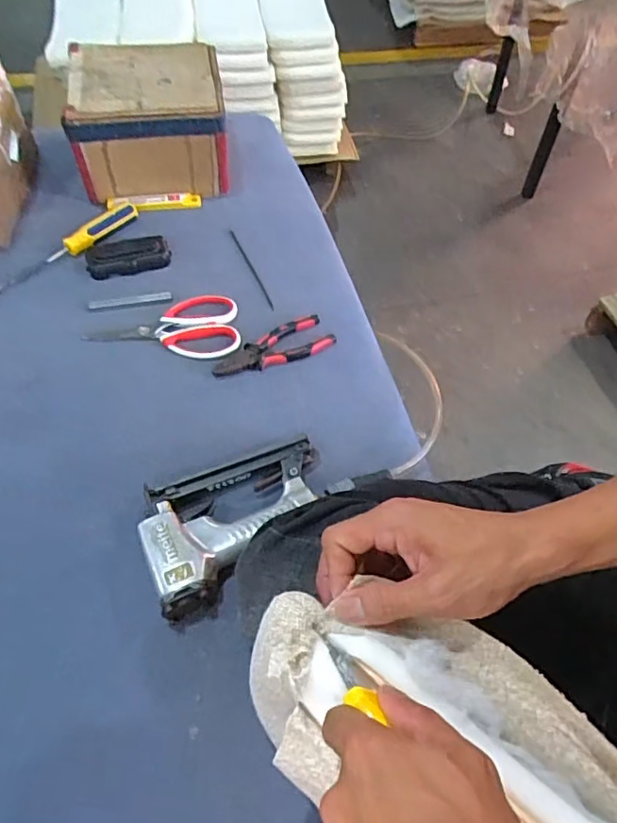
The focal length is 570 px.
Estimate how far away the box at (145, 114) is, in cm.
88.5
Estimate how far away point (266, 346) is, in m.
0.696
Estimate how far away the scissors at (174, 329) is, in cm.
71.3
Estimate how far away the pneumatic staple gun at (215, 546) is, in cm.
55.7
